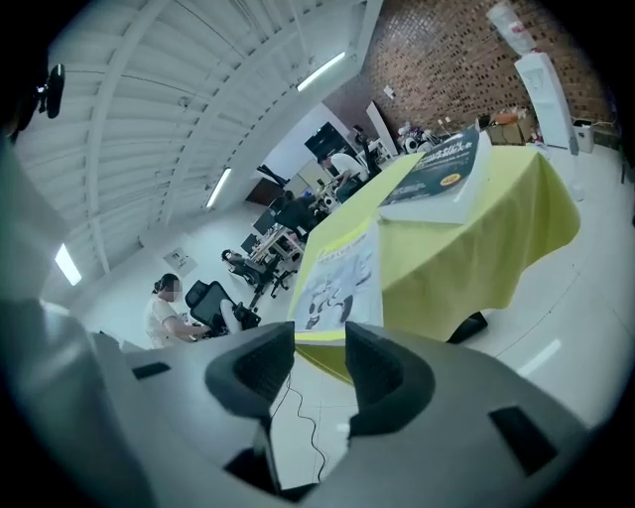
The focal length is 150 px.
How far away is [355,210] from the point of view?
519 mm

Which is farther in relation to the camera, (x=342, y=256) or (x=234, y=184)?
(x=234, y=184)

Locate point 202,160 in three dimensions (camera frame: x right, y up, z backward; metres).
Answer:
(-2.282, 1.826, -2.321)

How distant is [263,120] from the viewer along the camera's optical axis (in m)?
2.670

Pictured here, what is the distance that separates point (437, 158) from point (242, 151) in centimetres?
422.4

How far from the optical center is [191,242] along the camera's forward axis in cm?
289.4

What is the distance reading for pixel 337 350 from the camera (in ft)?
0.885

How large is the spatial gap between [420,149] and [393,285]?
2464mm

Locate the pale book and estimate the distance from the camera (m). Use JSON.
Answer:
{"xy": [339, 279], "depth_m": 0.263}

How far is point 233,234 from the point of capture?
412.8 centimetres

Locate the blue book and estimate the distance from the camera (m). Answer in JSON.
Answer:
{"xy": [442, 172], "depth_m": 0.202}

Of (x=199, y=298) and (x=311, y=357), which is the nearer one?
(x=311, y=357)

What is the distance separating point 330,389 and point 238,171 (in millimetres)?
4786

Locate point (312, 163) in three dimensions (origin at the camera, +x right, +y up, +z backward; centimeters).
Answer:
(-16.9, 336.1, -527.7)

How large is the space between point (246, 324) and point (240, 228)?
12.620 feet

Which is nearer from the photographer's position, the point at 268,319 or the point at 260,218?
the point at 268,319

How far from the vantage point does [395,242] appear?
0.790 ft

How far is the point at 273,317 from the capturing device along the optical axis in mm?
2353

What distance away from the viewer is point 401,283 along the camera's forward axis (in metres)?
0.185
